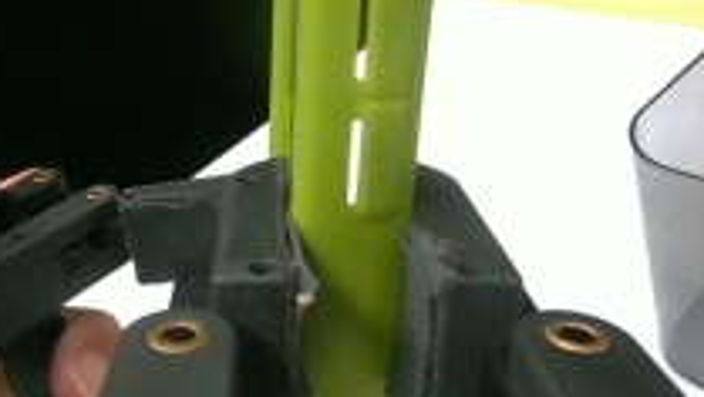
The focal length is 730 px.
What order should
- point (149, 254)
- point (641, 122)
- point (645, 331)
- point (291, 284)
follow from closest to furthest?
point (291, 284), point (149, 254), point (641, 122), point (645, 331)

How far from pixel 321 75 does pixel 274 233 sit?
1.9cm

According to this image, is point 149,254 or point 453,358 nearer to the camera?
point 453,358

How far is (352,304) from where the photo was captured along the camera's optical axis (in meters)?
0.090

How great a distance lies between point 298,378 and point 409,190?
0.025 m

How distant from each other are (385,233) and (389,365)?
1.8 centimetres

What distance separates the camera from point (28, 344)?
0.165 m

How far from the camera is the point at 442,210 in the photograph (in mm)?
93

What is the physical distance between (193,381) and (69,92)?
0.901 metres

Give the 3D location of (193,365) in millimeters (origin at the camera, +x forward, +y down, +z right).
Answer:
(64, 15, -14)

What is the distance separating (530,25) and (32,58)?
2.026 feet

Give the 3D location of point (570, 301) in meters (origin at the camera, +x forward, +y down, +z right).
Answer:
(0.309, 0.041, 0.087)

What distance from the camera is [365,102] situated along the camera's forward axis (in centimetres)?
8.3

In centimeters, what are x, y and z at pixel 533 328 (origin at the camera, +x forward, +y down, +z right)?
(7.6, 1.3, 1.8)

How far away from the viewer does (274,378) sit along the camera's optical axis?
76 mm

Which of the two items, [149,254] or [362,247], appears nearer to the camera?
[362,247]

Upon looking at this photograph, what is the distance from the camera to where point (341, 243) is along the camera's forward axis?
8.8cm

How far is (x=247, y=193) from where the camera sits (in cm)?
9.6

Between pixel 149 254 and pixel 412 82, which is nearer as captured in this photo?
pixel 412 82

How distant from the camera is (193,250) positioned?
0.578 feet

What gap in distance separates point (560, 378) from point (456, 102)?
384mm

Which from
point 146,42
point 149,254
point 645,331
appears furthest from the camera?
point 146,42

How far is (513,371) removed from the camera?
0.075 meters
